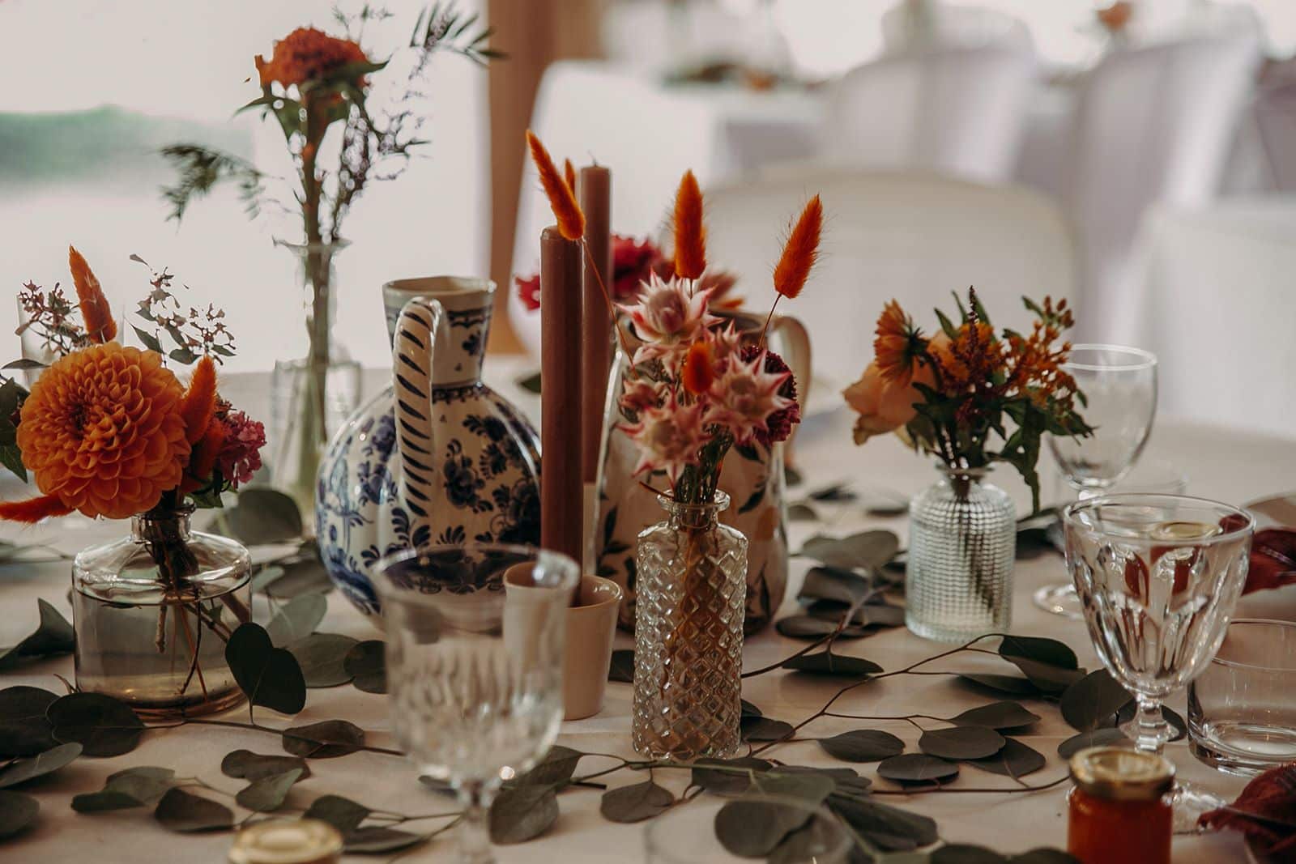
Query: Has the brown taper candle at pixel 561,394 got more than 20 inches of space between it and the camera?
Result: yes
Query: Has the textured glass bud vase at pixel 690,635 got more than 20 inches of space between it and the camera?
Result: yes
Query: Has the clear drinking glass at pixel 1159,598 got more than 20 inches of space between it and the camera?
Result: yes
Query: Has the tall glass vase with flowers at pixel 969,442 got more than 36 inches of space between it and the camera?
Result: yes
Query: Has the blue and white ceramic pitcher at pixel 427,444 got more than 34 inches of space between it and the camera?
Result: yes
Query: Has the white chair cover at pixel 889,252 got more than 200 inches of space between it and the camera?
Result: no
